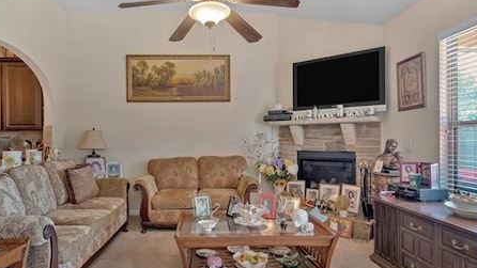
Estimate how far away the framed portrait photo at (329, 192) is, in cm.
416.8
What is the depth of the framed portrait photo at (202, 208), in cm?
299.6
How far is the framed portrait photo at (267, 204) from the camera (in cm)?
296.7
